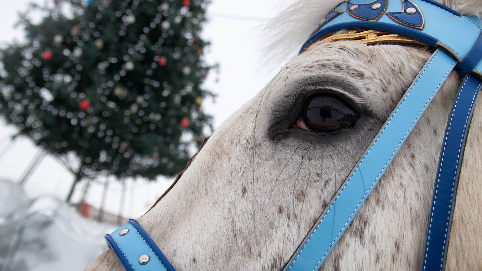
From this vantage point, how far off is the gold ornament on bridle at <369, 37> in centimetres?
26.4cm

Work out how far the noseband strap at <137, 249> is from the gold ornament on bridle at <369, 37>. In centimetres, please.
24.1cm

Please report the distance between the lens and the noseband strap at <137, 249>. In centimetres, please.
24.1cm

